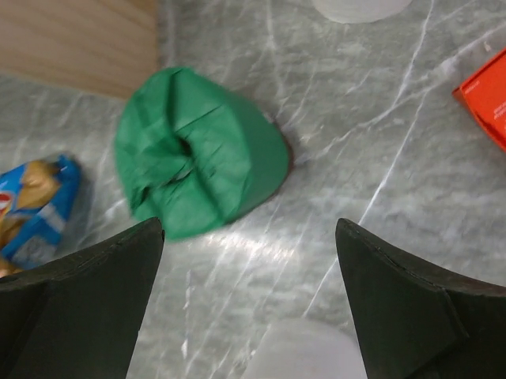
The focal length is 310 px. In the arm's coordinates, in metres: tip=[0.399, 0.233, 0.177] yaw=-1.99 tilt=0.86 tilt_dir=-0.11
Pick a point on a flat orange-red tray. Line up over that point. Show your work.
Flat orange-red tray: at (486, 95)
Going straight down, the gripper lands at: (310, 196)
Gap right in the image ~ 0.138 m
Gap up in the image ~ 0.084 m
Image right, in the arm's axes = (cos(yaw), sin(yaw)) = (cos(-1.99), sin(-1.99)) = (-0.407, -0.913)
Image up, in the arm's axes = (-sin(yaw), cos(yaw)) = (0.913, -0.407)
Move = gap right * image right + gap up * image up = 0.138 * (-0.407, -0.913) + 0.084 * (0.913, -0.407) = (0.021, -0.160) m
New position = tip + move = (0.399, 0.233) + (0.021, -0.160) = (0.420, 0.073) m
Length of the move = sqrt(0.021**2 + (-0.160)**2) = 0.161 m
Lined up before the move (within 0.02 m)? 0.161 >= 0.02, so no
